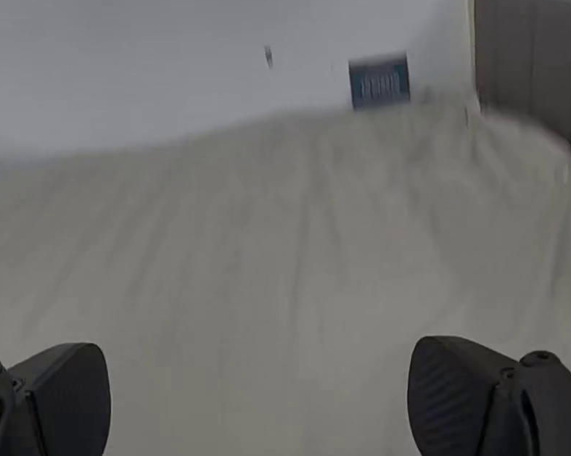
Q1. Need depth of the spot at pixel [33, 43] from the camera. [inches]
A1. 40.0 in

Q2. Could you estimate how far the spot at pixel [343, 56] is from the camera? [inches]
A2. 42.8 in

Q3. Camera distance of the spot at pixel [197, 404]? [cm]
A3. 42.5 cm

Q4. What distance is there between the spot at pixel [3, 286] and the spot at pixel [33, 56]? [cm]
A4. 81.7 cm

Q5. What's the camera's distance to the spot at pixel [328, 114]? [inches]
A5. 42.5 in

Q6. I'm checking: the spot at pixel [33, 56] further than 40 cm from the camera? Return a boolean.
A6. true

